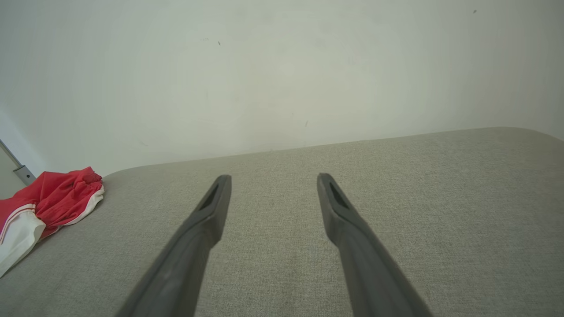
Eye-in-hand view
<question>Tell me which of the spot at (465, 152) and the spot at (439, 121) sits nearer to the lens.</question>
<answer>the spot at (465, 152)</answer>
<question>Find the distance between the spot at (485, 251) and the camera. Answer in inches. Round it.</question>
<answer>7 inches</answer>
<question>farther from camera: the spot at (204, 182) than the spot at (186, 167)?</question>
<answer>no</answer>
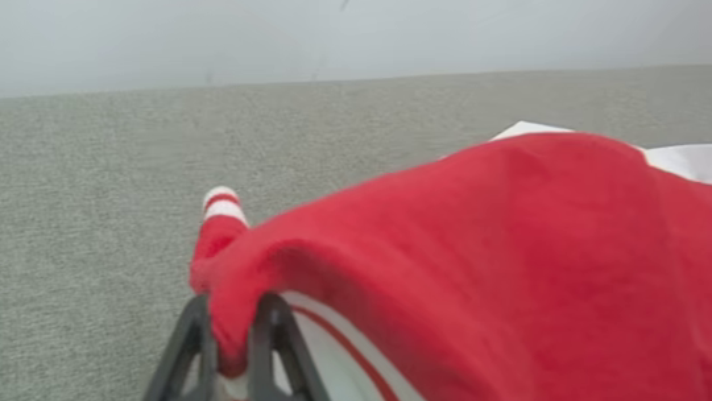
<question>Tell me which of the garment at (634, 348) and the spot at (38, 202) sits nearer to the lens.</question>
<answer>the garment at (634, 348)</answer>
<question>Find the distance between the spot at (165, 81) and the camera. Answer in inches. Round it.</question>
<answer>21 inches</answer>
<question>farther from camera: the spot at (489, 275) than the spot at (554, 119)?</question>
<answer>no</answer>
